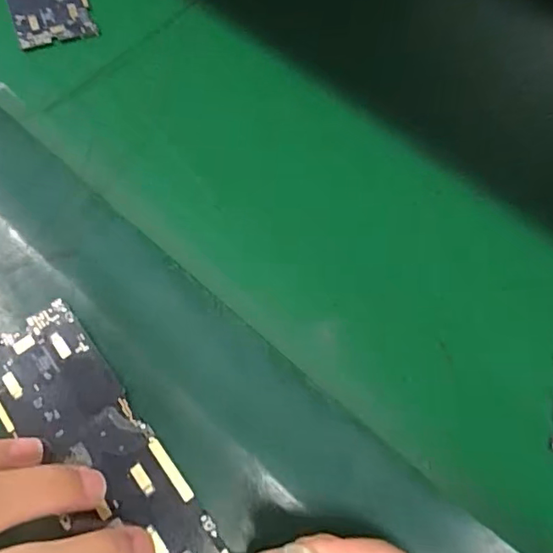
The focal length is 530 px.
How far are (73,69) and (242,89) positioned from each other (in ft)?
0.314

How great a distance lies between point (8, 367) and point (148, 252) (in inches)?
2.97

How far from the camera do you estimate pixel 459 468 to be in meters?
0.226

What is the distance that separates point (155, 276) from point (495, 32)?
0.988 feet

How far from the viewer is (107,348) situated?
0.219 m

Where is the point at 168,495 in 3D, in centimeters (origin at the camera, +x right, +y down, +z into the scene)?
(-4.3, 8.0, 19.7)

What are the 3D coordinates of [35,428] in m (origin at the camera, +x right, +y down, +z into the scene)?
(-0.095, 0.059, 0.195)

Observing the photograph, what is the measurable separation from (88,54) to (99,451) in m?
0.210

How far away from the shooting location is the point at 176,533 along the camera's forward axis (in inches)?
7.58

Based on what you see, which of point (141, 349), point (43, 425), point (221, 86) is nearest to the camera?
point (43, 425)

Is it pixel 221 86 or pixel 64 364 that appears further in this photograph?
pixel 221 86

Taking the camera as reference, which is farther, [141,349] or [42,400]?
[141,349]

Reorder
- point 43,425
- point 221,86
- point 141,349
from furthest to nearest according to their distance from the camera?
point 221,86 → point 141,349 → point 43,425

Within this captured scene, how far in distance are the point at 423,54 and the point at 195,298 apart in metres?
0.267

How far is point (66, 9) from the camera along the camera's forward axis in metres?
0.277

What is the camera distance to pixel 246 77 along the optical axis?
29.2cm

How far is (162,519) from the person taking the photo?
0.193 m

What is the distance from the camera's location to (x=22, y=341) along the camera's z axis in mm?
204

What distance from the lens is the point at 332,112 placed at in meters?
0.293

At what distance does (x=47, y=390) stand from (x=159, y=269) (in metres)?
0.068

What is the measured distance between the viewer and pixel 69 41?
272 mm

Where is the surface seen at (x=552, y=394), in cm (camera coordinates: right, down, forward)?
(10.7, 4.6, 24.7)
